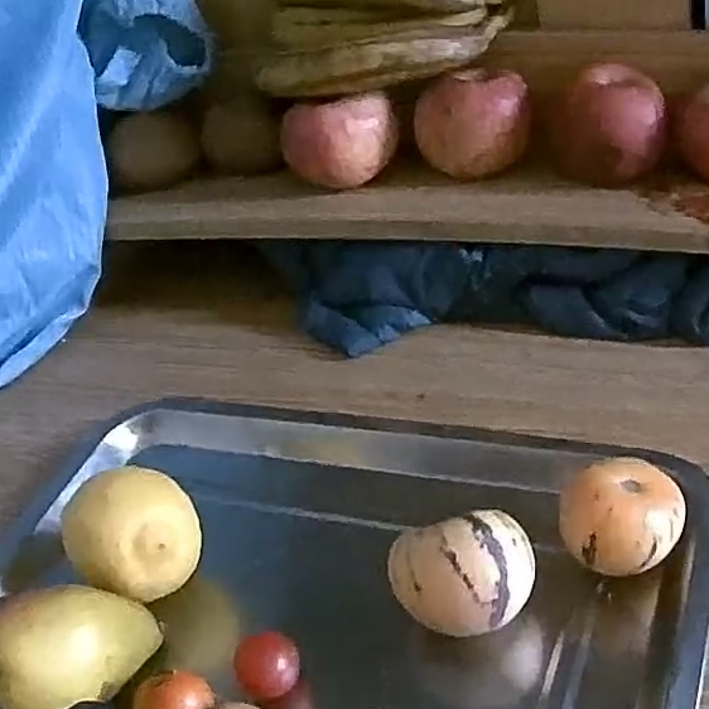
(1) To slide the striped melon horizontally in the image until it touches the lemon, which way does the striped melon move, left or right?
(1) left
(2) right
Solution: (1) left
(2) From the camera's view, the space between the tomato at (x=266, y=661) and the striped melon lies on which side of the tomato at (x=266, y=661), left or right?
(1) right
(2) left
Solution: (1) right
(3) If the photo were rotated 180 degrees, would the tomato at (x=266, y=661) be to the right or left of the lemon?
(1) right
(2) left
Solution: (2) left
